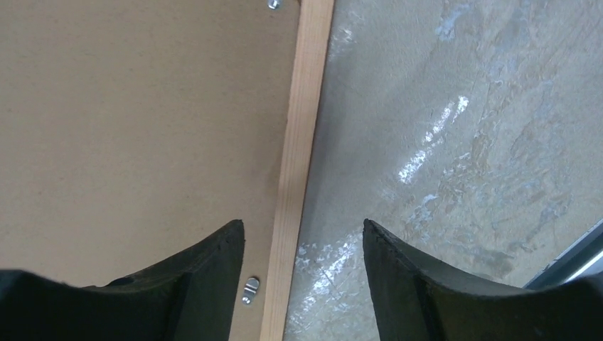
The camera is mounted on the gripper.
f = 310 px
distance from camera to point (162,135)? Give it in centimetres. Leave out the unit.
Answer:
17.8
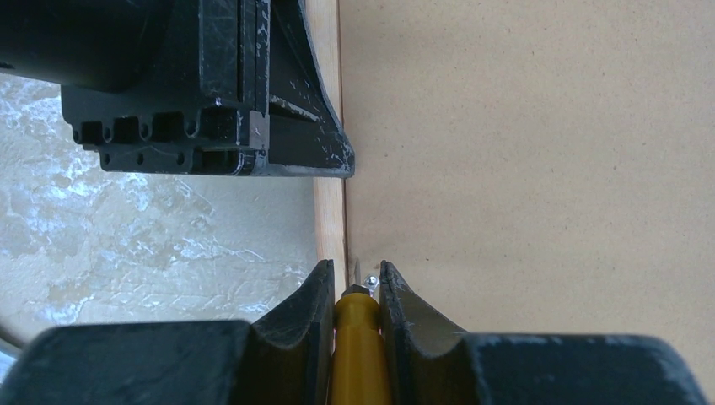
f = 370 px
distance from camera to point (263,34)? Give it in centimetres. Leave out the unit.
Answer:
10.1
